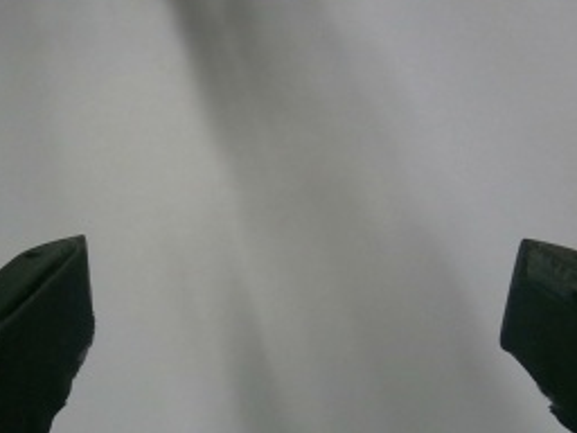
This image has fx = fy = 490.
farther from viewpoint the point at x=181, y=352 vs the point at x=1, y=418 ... point at x=181, y=352
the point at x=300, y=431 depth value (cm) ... 20.2
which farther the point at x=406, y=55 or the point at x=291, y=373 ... point at x=406, y=55
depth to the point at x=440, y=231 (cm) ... 25.4
